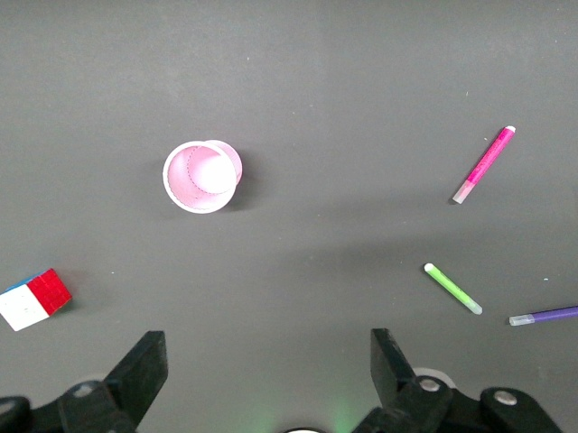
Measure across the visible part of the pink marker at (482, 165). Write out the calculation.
Actual size ~ 13.4 cm
Opposite edges: (456, 200), (513, 126)
Apparent size = sqrt((513 - 456)**2 + (200 - 126)**2) = 93 px
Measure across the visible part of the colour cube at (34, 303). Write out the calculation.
Actual size ~ 6.5 cm
Opposite edges: (23, 280), (42, 319)
Apparent size = sqrt((42 - 23)**2 + (319 - 280)**2) = 43 px
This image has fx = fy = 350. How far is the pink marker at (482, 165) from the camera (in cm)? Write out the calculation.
Distance = focal length * actual size / apparent size = 350 * 13.4 / 93 = 50.4 cm
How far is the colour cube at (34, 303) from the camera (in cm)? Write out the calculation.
Distance = focal length * actual size / apparent size = 350 * 6.5 / 43 = 52.9 cm
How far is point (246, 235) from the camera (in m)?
0.556
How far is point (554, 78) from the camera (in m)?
0.502
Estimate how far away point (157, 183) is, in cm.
53.0
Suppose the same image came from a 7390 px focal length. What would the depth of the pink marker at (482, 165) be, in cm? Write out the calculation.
Distance = focal length * actual size / apparent size = 7390 * 13.4 / 93 = 1064.8 cm
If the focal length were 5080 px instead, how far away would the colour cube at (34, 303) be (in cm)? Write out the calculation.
Distance = focal length * actual size / apparent size = 5080 * 6.5 / 43 = 767.9 cm
